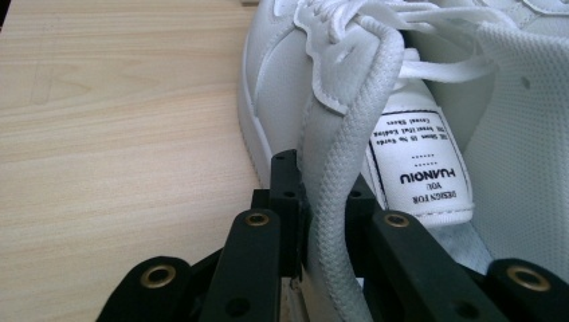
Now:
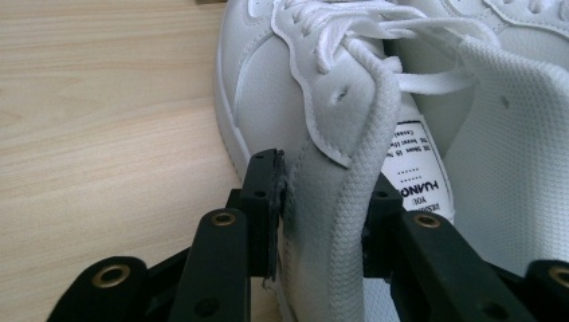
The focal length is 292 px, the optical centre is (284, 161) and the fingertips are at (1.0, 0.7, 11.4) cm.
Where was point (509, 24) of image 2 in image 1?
[540, 15]
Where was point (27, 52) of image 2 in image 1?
[98, 39]
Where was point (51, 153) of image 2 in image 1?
[114, 119]
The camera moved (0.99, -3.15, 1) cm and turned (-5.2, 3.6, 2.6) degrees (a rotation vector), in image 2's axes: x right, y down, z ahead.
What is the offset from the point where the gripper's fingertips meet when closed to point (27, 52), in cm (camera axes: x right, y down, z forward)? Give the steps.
Same point in image 1: (98, 39)
Lens distortion: small
Corrected for the turn = (98, 39) rotated by (5.2, -3.6, -2.6) degrees = (55, 10)
Parallax in y = 10 − 52 = -42 px
Pixels from centre = 10 − 161 = -151 px
Depth = (focal length × move down − pixels from centre × move ahead) / parallax = (292 × (-3.15) − (-151) × 1) / (-42) = (-919.8 − (-151)) / (-42) = -768.8 / (-42) = 18.3 cm
Right of the camera ≈ -16.3 cm
Down from the camera ≈ -6.8 cm
From the fingertips = (right, down, depth) − fingertips = (-16.3, -6.8, 18.3) − (1.0, 0.7, 11.4) = (-17.3, -7.5, 6.9) cm
Between the fingers? no
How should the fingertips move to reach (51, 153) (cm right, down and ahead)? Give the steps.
Same point in image 1: (114, 119)
Lens distortion: small
Corrected for the turn = (114, 119) rotated by (5.2, -3.6, -2.6) degrees = (83, 98)
Parallax in y = 98 − 153 = -55 px
Pixels from centre = 98 − 161 = -63 px
Depth = (focal length × move down − pixels from centre × move ahead) / parallax = (292 × (-3.15) − (-63) × 1) / (-55) = (-919.8 − (-63)) / (-55) = -856.8 / (-55) = 15.6 cm
Right of the camera ≈ -12.6 cm
Down from the camera ≈ -0.4 cm
From the fingertips = (right, down, depth) − fingertips = (-12.6, -0.4, 15.6) − (1.0, 0.7, 11.4) = (-13.6, -1.1, 4.2) cm
Between the fingers? no
